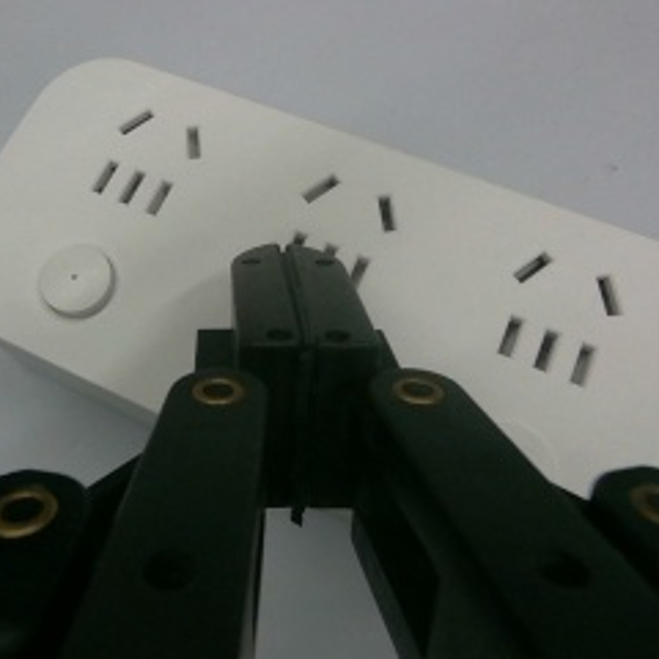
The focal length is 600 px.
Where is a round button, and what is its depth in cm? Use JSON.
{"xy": [75, 278], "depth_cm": 11.4}
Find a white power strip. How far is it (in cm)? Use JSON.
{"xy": [635, 352], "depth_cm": 10.3}
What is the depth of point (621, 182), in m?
0.147
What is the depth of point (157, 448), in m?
0.067
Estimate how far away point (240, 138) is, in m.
0.123
